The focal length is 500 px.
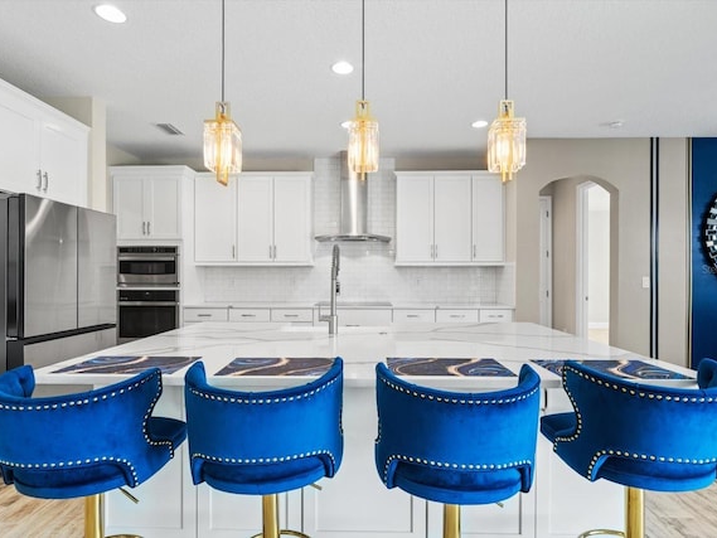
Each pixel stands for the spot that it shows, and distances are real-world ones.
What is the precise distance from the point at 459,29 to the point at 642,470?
2.36 metres

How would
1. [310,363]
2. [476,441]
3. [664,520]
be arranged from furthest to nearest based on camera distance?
1. [664,520]
2. [310,363]
3. [476,441]

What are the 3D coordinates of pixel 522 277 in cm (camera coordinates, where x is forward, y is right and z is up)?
(513, 167, -9)

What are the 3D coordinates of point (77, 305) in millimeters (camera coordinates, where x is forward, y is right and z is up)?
(3260, -1869, -243)

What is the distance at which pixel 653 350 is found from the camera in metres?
5.08

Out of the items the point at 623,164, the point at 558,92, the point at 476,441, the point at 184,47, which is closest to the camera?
the point at 476,441

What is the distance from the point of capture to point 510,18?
2655 mm

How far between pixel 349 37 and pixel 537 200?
9.89 ft

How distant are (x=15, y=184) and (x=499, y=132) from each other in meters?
2.89

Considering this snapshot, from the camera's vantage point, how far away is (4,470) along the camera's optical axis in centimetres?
138

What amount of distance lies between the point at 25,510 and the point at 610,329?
5115mm

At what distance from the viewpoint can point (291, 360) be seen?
1.95m

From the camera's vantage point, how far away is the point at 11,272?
2.81m

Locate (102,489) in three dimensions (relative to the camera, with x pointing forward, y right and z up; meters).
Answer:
(1.38, -0.72, -0.62)

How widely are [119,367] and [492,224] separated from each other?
4364 millimetres

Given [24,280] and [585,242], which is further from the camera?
[585,242]

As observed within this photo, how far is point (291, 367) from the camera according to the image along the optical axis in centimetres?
183

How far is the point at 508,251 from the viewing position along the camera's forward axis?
536cm

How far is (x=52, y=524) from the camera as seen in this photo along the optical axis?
7.65 feet

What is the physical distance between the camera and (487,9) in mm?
2572

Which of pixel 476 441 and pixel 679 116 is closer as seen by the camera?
pixel 476 441

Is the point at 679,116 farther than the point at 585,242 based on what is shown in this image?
No

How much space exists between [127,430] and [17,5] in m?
2.35
